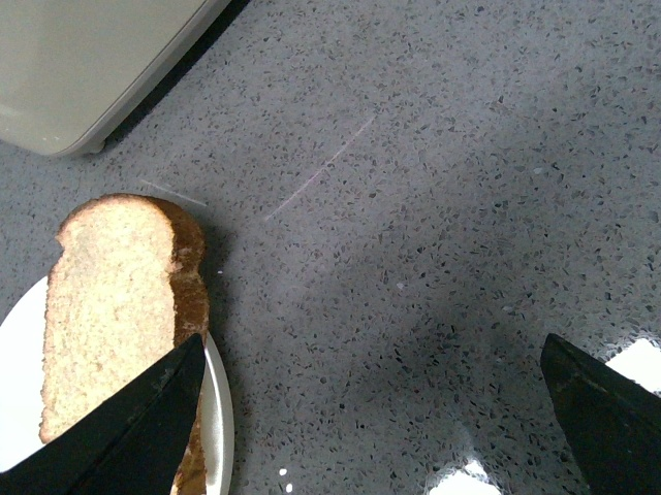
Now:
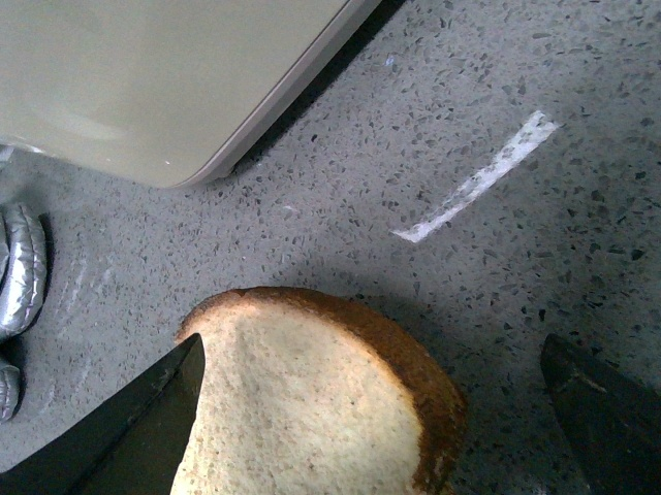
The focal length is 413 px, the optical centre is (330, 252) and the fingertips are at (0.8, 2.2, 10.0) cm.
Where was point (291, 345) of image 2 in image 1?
[122, 220]
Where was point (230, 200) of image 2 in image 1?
[101, 168]
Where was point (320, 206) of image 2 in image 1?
[157, 166]
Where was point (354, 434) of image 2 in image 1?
[150, 253]
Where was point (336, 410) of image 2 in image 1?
[143, 245]
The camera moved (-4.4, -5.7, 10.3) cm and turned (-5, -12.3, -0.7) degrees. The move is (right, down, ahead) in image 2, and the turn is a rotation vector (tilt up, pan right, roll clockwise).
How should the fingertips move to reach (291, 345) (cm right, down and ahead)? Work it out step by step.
Same point in image 1: (122, 220)
Lens distortion: small
Corrected for the turn = (122, 220) rotated by (5, 12.3, 0.7) degrees = (223, 185)
Disparity in y = 185 - 345 = -160 px
Pixels from centre = 185 - 252 = -67 px
Depth = (focal length · move down - pixels from centre · move ahead) / disparity = (413 · (-5.7) - (-67) · 10.3) / (-160) = (-2354.1 - (-690.1)) / (-160) = -1664 / (-160) = 10.4 cm
Right of the camera = (x - centre x) · depth / focal length = (291 - 330) · 10.4 / 413 = -1.0 cm
Down from the camera = (y - centre y) · depth / focal length = (345 - 252) · 10.4 / 413 = 2.3 cm
Offset = (right, down, depth) - fingertips = (-1.0, 2.3, 10.4) - (0.8, 2.2, 10.0) = (-1.8, 0.1, 0.4) cm
Would closing now pinch that exact spot? yes
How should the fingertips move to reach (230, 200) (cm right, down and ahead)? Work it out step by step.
Same point in image 1: (101, 168)
Lens distortion: small
Corrected for the turn = (101, 168) rotated by (5, 12.3, 0.7) degrees = (204, 137)
Disparity in y = 137 - 200 = -63 px
Pixels from centre = 137 - 252 = -115 px
Depth = (focal length · move down - pixels from centre · move ahead) / disparity = (413 · (-5.7) - (-115) · 10.3) / (-63) = (-2354.1 - (-1184.5)) / (-63) = -1169.6 / (-63) = 18.6 cm
Right of the camera = (x - centre x) · depth / focal length = (230 - 330) · 18.6 / 413 = -4.5 cm
Down from the camera = (y - centre y) · depth / focal length = (200 - 252) · 18.6 / 413 = -2.3 cm
Offset = (right, down, depth) - fingertips = (-4.5, -2.3, 18.6) - (0.8, 2.2, 10.0) = (-5.3, -4.5, 8.6) cm
Would closing now pinch that exact spot? no
